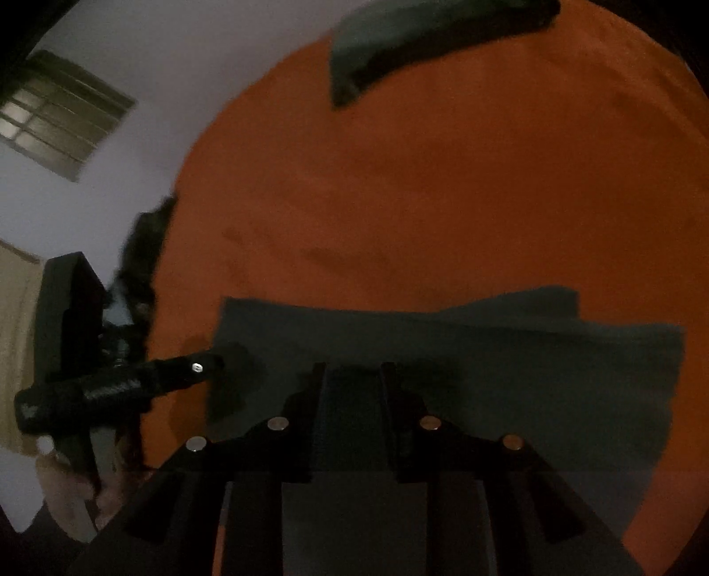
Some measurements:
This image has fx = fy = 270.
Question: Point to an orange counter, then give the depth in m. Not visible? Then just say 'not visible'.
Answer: <443, 177>, 0.21 m

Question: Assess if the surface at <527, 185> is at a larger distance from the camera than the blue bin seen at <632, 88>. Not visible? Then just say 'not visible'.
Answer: not visible

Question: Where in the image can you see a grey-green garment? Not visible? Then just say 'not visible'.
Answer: <488, 355>

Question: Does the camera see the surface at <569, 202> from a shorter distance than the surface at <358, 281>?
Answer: Yes.

